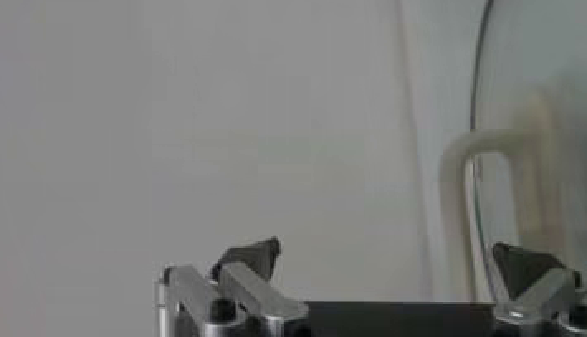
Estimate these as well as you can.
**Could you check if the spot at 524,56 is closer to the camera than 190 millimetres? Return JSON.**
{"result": false}

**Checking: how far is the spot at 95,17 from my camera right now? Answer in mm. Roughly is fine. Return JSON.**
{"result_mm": 520}

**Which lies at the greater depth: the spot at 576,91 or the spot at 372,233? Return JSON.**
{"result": "spot at 372,233"}

